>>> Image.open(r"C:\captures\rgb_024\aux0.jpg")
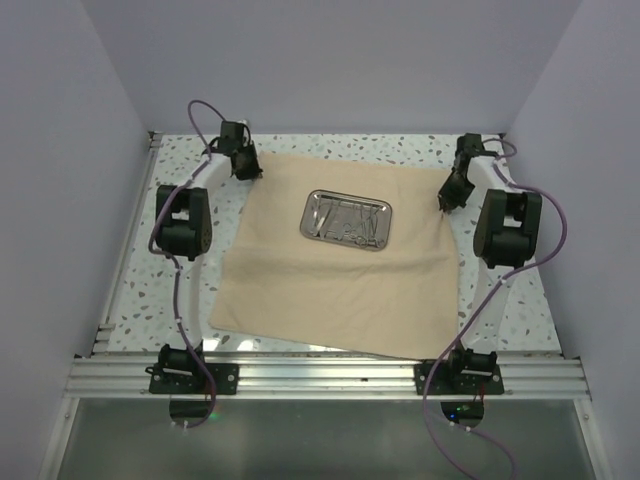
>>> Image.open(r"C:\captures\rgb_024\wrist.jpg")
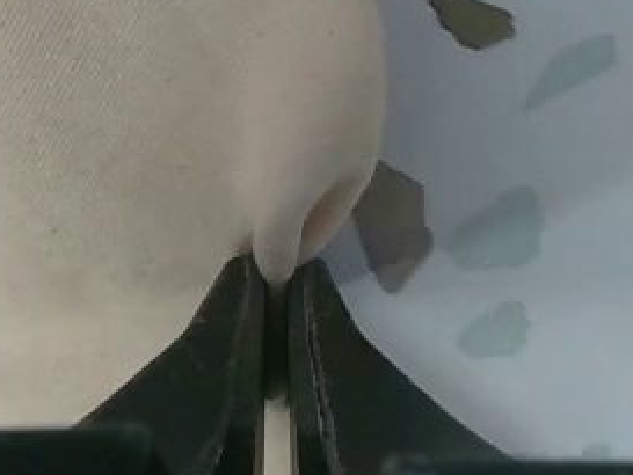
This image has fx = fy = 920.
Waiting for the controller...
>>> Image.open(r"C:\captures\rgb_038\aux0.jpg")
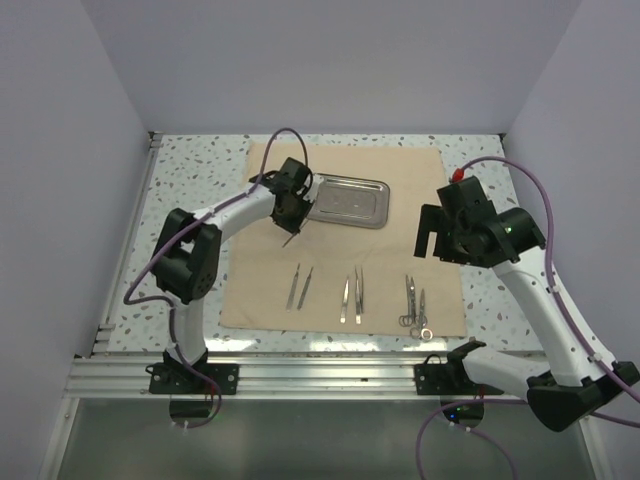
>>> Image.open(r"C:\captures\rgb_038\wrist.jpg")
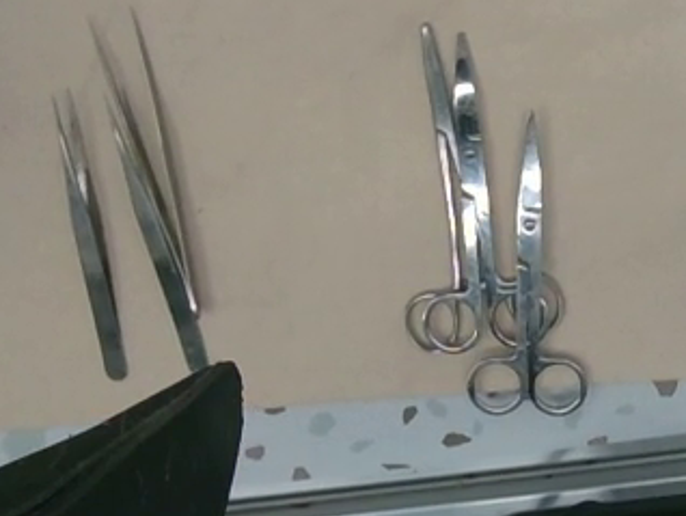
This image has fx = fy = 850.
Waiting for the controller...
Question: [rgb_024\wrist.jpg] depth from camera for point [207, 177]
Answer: Its depth is about 138 millimetres.

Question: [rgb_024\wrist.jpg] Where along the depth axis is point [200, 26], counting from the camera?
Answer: I'd estimate 123 millimetres.

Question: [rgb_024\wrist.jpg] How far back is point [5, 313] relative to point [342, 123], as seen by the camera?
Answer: About 28 millimetres further away.

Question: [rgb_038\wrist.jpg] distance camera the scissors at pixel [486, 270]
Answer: I'd estimate 366 millimetres.

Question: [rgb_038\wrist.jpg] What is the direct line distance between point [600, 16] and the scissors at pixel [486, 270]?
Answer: I get 115 millimetres.

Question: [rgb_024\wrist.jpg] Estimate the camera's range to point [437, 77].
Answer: 129 millimetres from the camera.

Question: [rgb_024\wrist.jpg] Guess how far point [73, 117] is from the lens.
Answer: About 132 millimetres.

